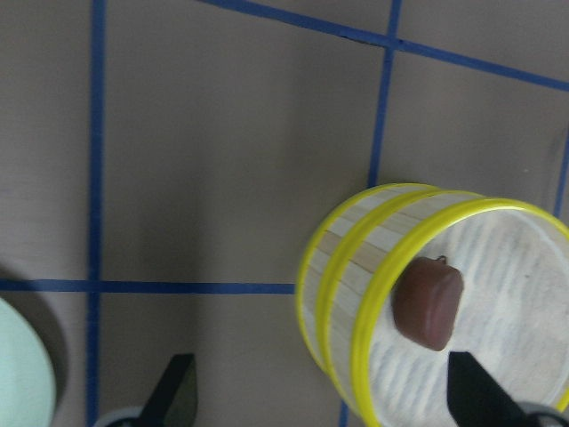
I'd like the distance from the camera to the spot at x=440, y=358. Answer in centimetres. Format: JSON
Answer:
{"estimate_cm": 35.6}
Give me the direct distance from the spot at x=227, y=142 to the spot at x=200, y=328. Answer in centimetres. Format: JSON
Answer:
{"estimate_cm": 17.7}
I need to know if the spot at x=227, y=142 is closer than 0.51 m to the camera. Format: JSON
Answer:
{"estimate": true}
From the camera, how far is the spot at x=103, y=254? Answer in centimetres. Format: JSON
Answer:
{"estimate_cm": 36.3}
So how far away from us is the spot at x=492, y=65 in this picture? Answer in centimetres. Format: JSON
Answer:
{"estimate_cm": 41.9}
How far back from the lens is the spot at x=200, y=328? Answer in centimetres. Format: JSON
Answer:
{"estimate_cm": 39.2}
